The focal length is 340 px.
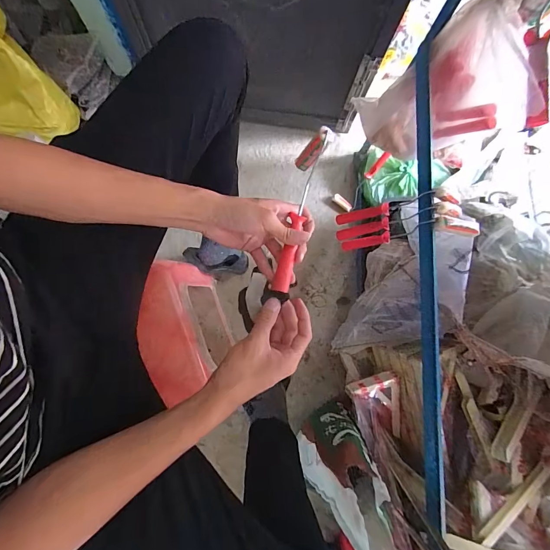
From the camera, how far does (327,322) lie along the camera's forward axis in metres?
0.981

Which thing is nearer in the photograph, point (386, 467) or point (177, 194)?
point (177, 194)

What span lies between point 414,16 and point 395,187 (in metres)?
0.519

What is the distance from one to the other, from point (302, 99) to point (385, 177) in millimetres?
320

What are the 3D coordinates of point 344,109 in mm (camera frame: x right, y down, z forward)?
(190, -461, 940)

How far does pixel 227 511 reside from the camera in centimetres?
41.5

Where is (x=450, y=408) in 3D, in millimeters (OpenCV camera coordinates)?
(398, 302, 814)

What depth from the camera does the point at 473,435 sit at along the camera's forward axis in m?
0.765

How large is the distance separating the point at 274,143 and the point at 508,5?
63.9 centimetres

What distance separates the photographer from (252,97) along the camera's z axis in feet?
3.157

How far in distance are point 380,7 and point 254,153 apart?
0.494 m

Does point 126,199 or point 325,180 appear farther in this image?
point 325,180

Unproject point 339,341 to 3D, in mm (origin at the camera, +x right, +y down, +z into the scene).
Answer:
(159, 163, 866)

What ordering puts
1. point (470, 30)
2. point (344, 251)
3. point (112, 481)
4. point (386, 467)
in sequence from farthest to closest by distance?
point (344, 251) → point (386, 467) → point (470, 30) → point (112, 481)

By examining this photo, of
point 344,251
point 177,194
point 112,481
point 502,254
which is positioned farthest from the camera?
point 344,251

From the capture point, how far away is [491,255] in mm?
661

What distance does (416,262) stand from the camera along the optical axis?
705 mm

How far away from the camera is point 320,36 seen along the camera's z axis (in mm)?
752

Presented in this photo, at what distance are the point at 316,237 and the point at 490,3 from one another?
1.998 feet

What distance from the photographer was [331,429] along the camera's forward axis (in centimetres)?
77.5

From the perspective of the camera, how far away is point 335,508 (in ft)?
2.383

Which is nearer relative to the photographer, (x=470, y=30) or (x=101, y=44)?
(x=470, y=30)

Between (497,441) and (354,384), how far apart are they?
0.297 m
